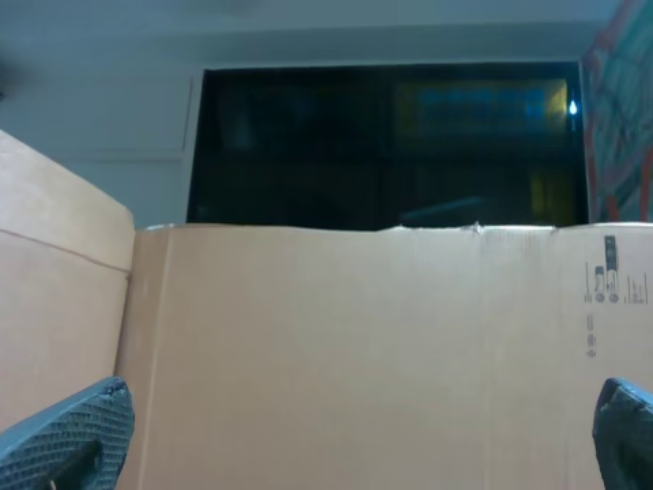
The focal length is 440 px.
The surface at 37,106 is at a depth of 2.9 m.
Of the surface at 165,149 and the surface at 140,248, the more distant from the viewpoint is the surface at 165,149.
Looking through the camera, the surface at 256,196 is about 2.7 m away.
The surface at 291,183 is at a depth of 2.6 m.
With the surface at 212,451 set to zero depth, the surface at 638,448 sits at -0.8 m.
